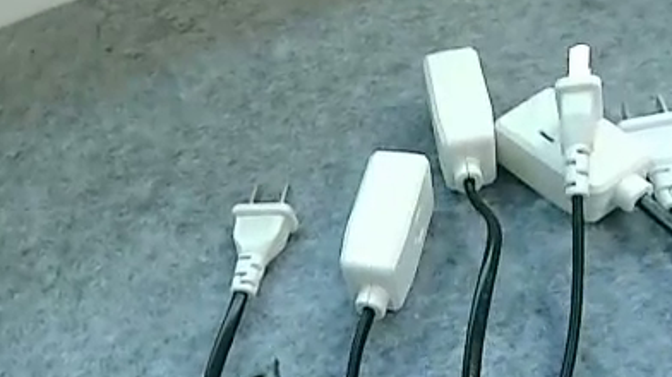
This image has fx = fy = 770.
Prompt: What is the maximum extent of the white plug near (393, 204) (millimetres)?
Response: 55 millimetres.

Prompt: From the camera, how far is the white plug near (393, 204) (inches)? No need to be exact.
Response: 10 inches.

